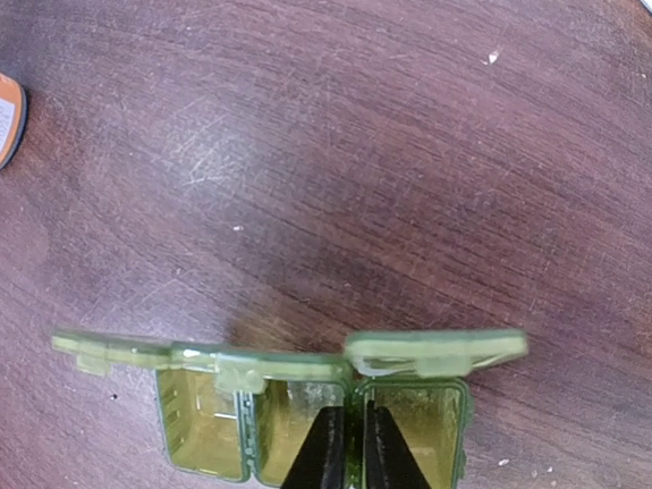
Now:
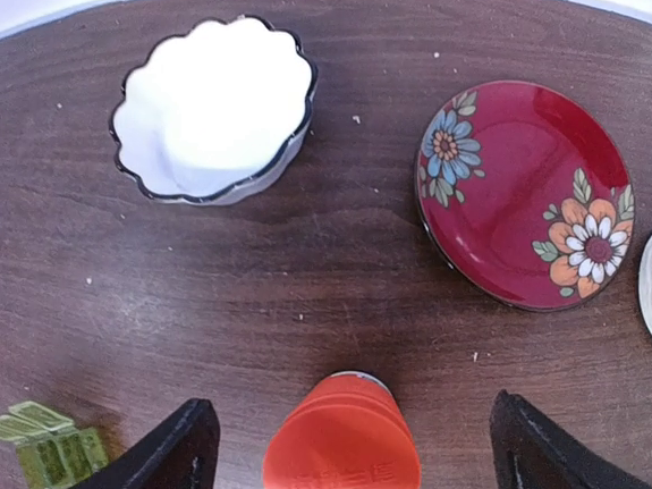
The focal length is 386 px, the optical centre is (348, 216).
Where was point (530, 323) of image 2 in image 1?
out of view
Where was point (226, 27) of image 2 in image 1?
out of view
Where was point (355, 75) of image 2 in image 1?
out of view
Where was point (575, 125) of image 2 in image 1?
out of view
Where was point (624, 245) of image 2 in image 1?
out of view
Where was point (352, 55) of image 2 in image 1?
out of view
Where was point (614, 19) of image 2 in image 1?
out of view
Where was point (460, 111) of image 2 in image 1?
out of view
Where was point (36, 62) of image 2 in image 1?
out of view
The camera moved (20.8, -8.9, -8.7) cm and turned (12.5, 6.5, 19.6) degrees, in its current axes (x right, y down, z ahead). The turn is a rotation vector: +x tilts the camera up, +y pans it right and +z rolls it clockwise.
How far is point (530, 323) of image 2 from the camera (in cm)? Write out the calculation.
Same point in image 1: out of view, so can't triangulate
Depth ≈ 21.5 cm
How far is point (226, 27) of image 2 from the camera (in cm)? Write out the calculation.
Same point in image 1: out of view, so can't triangulate
Depth ≈ 24.0 cm
